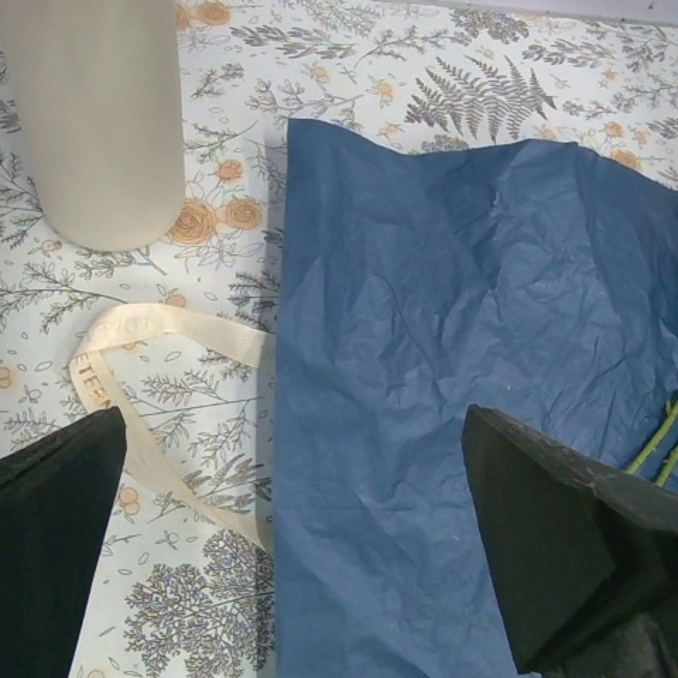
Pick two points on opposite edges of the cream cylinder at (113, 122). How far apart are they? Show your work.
Physical size ≈ 8.5 cm
Endpoints: (22, 127), (182, 119)
Size in the image = √((182 − 22)² + (127 − 119)²) = 160 px
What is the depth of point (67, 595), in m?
0.114
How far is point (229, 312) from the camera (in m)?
0.419
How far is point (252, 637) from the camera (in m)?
0.345
